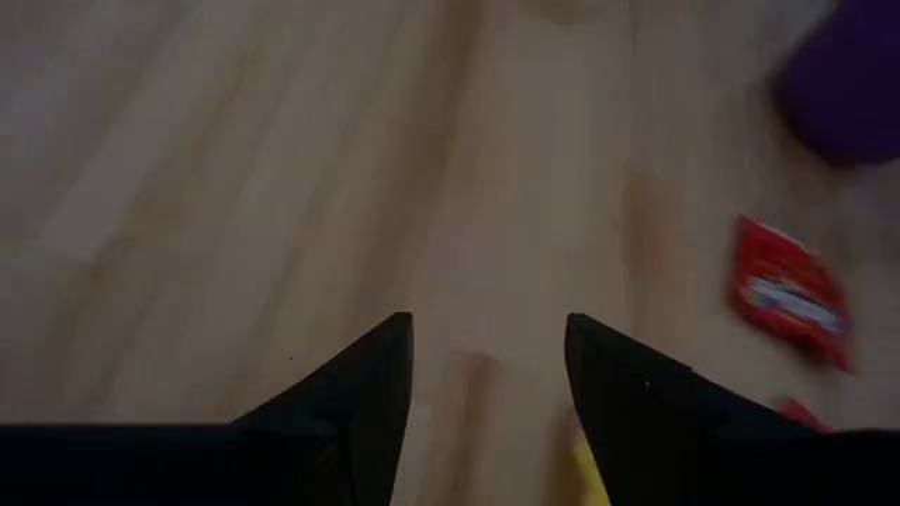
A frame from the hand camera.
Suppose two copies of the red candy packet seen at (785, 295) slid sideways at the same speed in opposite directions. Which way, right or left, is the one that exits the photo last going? Left.
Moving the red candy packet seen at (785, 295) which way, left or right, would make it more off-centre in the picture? Right.
